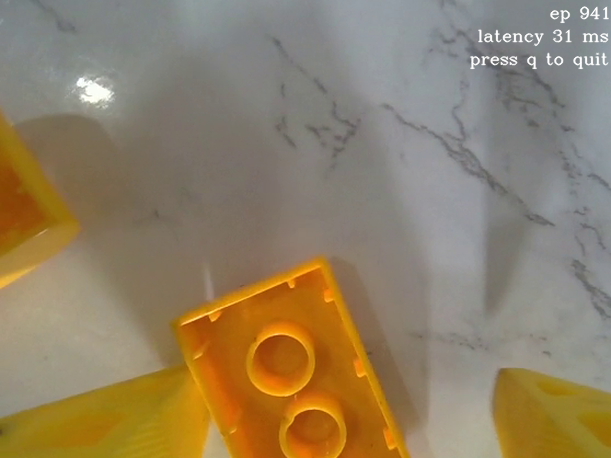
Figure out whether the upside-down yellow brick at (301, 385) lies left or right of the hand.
Left for the upside-down yellow brick at (301, 385).
